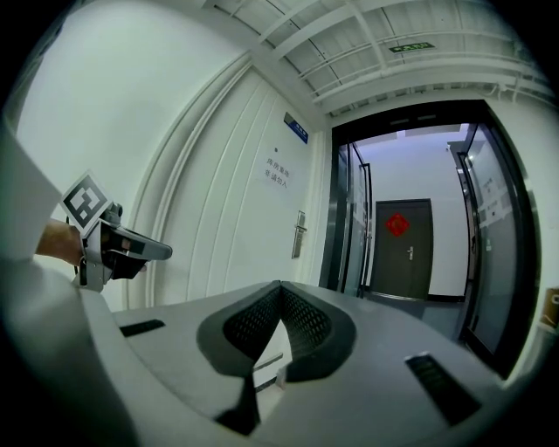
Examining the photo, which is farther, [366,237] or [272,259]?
[366,237]

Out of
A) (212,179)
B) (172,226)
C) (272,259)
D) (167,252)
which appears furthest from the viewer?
(272,259)

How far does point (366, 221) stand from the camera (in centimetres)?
160.9

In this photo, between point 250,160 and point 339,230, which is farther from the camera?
point 339,230

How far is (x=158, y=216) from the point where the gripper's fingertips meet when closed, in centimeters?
45.4

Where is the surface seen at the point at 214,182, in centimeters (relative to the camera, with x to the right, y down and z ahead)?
(-27.6, -15.2, 49.9)

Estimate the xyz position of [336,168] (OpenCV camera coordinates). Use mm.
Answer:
(555, -513, 1226)

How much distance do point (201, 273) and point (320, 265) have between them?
876 mm

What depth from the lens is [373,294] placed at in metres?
2.51

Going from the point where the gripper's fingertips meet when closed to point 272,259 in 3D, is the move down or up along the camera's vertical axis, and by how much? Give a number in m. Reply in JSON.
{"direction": "down", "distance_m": 0.171}

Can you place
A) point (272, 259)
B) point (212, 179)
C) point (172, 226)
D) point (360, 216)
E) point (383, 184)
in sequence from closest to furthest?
1. point (172, 226)
2. point (212, 179)
3. point (272, 259)
4. point (360, 216)
5. point (383, 184)

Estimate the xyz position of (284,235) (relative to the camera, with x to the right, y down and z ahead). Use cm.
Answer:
(1.7, 9.4, 79.8)

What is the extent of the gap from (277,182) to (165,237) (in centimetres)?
61.5

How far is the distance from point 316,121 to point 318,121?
0.05 metres

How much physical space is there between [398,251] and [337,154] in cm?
280.6

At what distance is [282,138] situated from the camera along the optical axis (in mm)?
802

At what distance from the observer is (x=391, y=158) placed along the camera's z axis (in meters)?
2.86

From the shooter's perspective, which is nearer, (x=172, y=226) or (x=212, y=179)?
(x=172, y=226)

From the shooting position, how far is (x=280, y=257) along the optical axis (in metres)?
0.77

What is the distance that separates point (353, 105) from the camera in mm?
1189

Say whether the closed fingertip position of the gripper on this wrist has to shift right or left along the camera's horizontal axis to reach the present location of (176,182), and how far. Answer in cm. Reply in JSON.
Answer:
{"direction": "left", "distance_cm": 36.0}

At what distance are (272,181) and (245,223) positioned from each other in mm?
296

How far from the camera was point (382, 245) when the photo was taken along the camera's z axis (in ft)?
8.95

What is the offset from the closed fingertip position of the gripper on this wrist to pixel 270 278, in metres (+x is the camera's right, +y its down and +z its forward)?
(-0.056, 0.275, 0.598)

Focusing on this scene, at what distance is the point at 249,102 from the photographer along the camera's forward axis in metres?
0.61

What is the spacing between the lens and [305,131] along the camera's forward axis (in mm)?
1003

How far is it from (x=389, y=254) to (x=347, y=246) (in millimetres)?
2481
